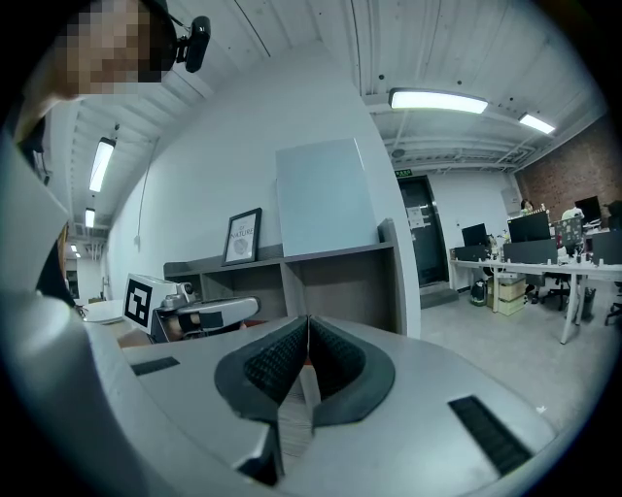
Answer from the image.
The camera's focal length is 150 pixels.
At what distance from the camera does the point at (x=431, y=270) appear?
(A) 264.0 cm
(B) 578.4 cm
(A) 264.0 cm
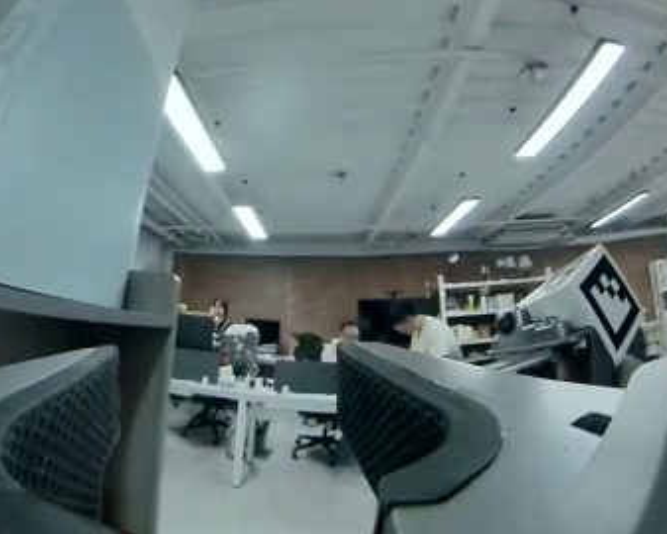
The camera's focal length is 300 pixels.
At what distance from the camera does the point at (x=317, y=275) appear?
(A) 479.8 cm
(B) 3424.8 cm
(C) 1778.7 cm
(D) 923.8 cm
(A) 479.8 cm
